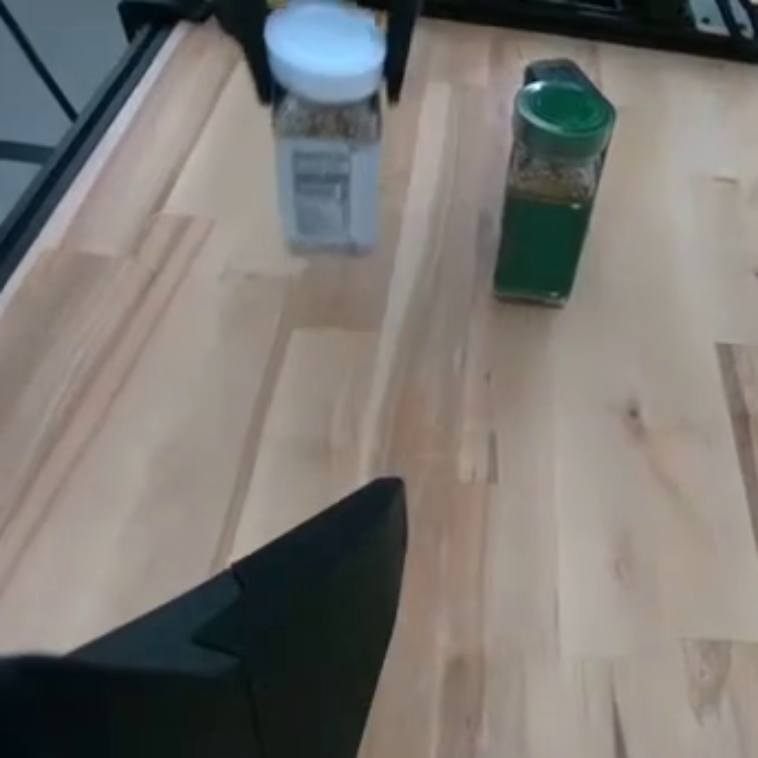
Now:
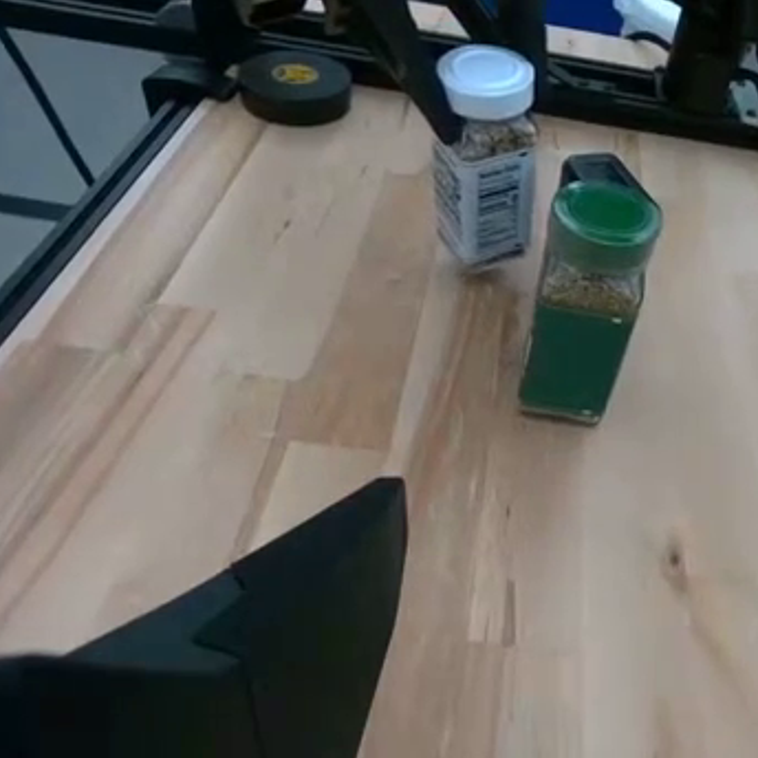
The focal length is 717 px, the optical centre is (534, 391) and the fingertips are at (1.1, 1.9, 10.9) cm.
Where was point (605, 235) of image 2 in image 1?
[563, 127]
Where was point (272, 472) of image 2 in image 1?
[280, 355]
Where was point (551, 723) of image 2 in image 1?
[531, 542]
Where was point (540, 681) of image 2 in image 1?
[521, 511]
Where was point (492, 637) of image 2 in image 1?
[478, 477]
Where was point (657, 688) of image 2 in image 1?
[619, 514]
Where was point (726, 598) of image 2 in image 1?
[676, 441]
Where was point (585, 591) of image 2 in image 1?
[556, 440]
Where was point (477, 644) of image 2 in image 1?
[466, 483]
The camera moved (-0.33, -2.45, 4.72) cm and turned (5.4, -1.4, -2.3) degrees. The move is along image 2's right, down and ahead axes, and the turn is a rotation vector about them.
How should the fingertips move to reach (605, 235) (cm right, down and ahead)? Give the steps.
In image 1: (563, 127)
Lens distortion: small
Without the rotation = (563, 127) rotated by (-5.4, 1.4, 2.3) degrees = (588, 203)
Parallax in y = 203 - 235 = -32 px
Pixels from centre = 203 - 391 = -188 px
Depth = (focal length * move down - pixels from centre * move ahead) / parallax = (717 * (-2.45) - (-188) * 4.72) / (-32) = (-1756.65 - (-887.36)) / (-32) = -869.29 / (-32) = 27.2 cm
Right of the camera = (x - centre x) * depth / focal length = (605 - 534) * 27.2 / 717 = 2.7 cm
Down from the camera = (y - centre y) * depth / focal length = (235 - 391) * 27.2 / 717 = -5.9 cm
From the fingertips = (right, down, depth) - fingertips = (2.7, -5.9, 27.2) - (1.1, 1.9, 10.9) = (1.6, -7.8, 16.3) cm
Is that point where the fingertips would close? no
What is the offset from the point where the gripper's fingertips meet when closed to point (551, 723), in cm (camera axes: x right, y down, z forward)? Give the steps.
In image 1: (531, 542)
Lens distortion: small
Without the rotation = (531, 542) rotated by (-5.4, 1.4, 2.3) degrees = (541, 614)
Parallax in y = 614 - 723 = -109 px
Pixels from centre = 614 - 391 = 223 px
Depth = (focal length * move down - pixels from centre * move ahead) / parallax = (717 * (-2.45) - 223 * 4.72) / (-109) = (-1756.65 - 1052.56) / (-109) = -2809.21 / (-109) = 25.8 cm
Right of the camera = (x - centre x) * depth / focal length = (551 - 534) * 25.8 / 717 = 0.6 cm
Down from the camera = (y - centre y) * depth / focal length = (723 - 391) * 25.8 / 717 = 11.9 cm
From the fingertips = (right, down, depth) - fingertips = (0.6, 11.9, 25.8) - (1.1, 1.9, 10.9) = (-0.5, 10.0, 14.9) cm
Is that point where the fingertips would close? no
